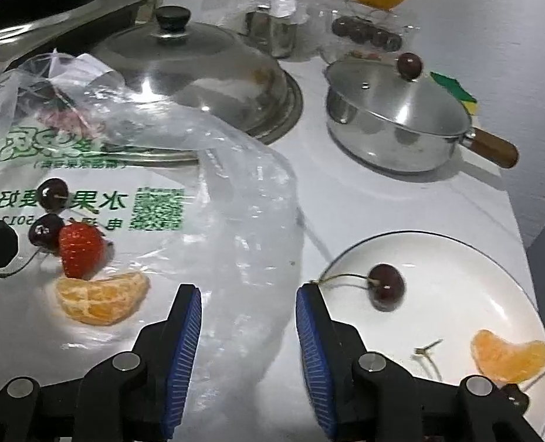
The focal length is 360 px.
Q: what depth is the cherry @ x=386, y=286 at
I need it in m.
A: 0.220 metres.
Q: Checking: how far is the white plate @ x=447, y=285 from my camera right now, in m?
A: 0.249 metres.
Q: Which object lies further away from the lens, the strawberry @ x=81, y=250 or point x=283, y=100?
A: Point x=283, y=100.
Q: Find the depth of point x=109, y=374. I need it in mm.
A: 72 millimetres.
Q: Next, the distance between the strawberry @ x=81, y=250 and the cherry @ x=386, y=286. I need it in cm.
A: 19.8 centimetres.
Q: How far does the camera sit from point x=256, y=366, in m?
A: 0.199 metres.
